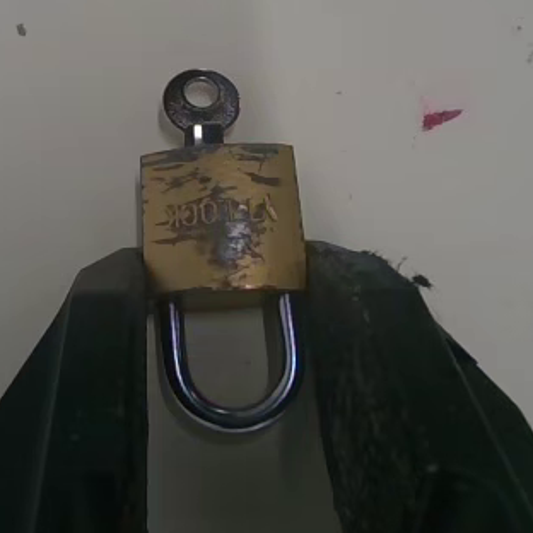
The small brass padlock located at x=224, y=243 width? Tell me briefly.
Around 2.2 cm across.

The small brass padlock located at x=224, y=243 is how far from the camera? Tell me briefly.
The small brass padlock located at x=224, y=243 sits about 9.2 cm away.

